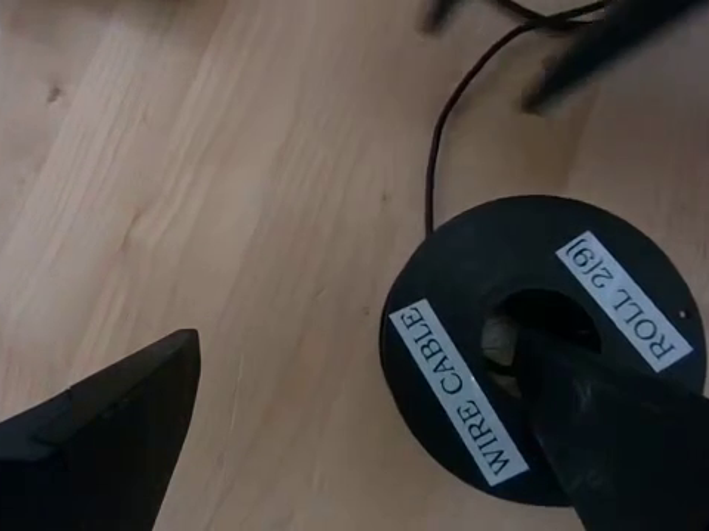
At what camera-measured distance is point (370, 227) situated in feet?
0.493

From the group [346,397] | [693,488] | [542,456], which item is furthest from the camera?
[346,397]

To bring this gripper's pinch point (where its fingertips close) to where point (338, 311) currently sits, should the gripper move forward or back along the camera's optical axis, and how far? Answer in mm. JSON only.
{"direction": "forward", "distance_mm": 37}

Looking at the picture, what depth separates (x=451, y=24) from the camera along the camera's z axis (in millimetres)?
160

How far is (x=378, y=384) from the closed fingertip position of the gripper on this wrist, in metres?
0.036

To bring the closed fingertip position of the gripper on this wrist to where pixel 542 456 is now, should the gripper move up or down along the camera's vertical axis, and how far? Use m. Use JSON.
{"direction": "down", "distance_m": 0.020}

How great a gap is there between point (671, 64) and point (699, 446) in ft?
0.431

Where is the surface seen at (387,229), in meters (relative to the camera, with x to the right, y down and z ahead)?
(0.010, -0.011, 0.150)

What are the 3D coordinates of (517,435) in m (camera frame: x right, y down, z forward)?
(0.034, 0.036, 0.104)

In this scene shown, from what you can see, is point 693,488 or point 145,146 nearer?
point 693,488

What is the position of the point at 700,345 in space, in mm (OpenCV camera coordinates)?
(73, 17, 107)

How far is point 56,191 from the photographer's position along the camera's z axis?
161 mm

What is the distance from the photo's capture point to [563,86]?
125mm

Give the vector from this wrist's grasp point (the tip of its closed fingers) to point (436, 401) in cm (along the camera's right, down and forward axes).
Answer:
(1.8, 1.0, -0.3)

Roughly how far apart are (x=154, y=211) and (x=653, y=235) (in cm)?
15.4

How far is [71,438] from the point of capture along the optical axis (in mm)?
58

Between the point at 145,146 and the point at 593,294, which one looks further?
the point at 145,146

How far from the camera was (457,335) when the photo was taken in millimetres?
109

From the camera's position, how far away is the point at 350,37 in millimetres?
162

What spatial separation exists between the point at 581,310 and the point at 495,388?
0.026 meters

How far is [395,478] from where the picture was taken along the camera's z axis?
0.137m

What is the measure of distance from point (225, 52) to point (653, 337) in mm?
153

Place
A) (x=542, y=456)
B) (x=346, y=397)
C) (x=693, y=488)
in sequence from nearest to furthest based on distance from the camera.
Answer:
1. (x=693, y=488)
2. (x=542, y=456)
3. (x=346, y=397)

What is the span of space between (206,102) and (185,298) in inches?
2.70

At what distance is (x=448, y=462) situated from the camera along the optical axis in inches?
4.14

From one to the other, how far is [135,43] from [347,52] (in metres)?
0.079

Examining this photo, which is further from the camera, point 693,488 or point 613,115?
point 613,115
